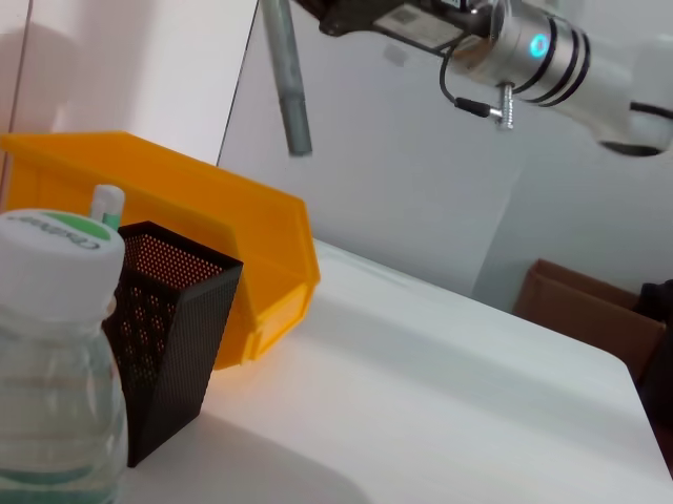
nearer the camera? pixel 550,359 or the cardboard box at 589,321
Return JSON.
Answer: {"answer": "pixel 550,359"}
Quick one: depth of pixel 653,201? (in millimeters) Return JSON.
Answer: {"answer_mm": 2647}
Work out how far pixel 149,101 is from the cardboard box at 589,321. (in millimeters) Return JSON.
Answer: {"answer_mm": 2214}
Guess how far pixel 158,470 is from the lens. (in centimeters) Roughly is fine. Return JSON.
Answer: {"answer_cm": 35}
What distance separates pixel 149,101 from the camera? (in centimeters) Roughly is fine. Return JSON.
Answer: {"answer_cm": 69}
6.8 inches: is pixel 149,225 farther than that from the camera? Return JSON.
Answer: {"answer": true}
